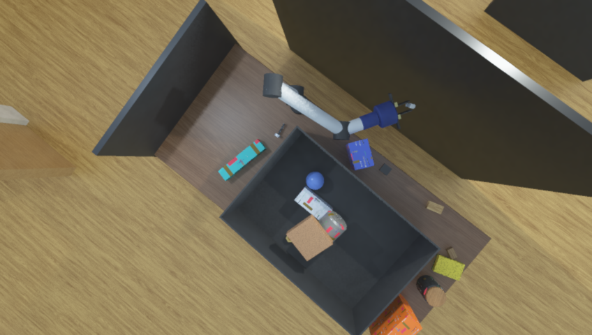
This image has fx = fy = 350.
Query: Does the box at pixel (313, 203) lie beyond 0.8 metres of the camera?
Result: yes
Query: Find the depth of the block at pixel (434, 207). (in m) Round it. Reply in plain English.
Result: The range from the camera to the block at pixel (434, 207) is 1.3 metres.
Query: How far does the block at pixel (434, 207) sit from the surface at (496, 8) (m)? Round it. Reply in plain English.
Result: The Euclidean distance from the surface at (496, 8) to the block at pixel (434, 207) measures 1.3 metres.
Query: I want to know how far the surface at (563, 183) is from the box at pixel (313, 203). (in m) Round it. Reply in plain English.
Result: The Euclidean distance from the surface at (563, 183) to the box at pixel (313, 203) measures 0.8 metres.
